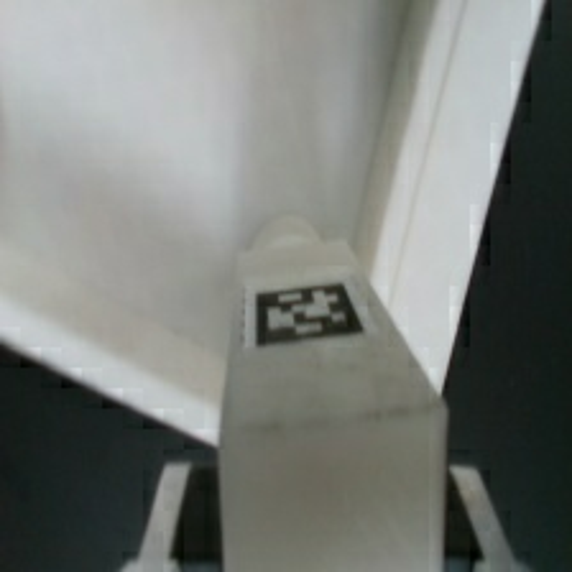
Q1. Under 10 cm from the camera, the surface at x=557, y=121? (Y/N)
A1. N

